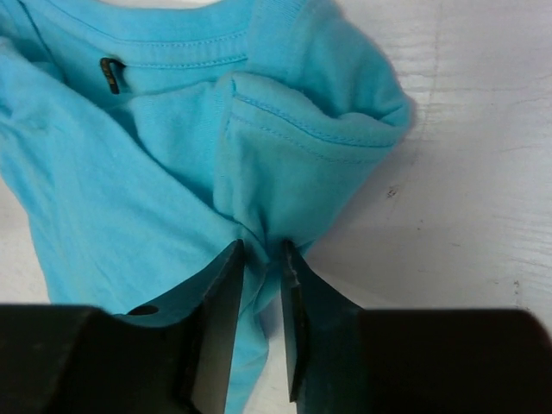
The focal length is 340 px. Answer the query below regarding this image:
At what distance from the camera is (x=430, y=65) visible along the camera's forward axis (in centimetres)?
10.3

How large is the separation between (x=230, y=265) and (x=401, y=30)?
9.3 cm

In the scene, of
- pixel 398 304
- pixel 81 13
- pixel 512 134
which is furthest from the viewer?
pixel 81 13

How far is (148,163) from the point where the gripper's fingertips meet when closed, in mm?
67

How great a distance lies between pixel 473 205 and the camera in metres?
0.11

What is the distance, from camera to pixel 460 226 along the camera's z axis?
11.4cm

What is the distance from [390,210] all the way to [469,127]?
0.04 m

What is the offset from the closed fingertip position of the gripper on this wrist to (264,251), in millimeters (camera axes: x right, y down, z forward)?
(1, 0, -7)

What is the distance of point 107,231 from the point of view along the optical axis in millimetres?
185

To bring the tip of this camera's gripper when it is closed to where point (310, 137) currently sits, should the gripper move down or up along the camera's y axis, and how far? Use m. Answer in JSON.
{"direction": "up", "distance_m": 0.042}

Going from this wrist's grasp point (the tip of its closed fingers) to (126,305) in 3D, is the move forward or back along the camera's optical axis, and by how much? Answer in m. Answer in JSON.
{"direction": "forward", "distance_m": 0.051}

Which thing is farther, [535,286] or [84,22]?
[84,22]

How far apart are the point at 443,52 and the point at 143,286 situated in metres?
0.18

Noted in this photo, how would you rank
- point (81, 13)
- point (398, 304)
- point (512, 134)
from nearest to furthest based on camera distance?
point (512, 134)
point (398, 304)
point (81, 13)

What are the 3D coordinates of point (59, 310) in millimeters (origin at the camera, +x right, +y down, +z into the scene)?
(-22, 10, 34)

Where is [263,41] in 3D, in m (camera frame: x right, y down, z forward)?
(-0.005, -0.060, 0.119)

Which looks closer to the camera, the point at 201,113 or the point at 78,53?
the point at 201,113

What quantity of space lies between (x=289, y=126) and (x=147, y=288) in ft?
0.42

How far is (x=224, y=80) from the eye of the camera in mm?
130

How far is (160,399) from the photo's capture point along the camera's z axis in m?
0.06

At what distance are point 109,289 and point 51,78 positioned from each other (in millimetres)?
119

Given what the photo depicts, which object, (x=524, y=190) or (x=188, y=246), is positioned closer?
(x=524, y=190)

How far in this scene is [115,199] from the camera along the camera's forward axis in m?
0.17

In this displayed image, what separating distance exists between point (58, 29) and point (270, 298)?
17.2cm

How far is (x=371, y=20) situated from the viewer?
107 millimetres

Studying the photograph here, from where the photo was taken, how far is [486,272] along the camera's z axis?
114 millimetres

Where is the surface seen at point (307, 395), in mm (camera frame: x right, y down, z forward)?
(7, 40, 73)
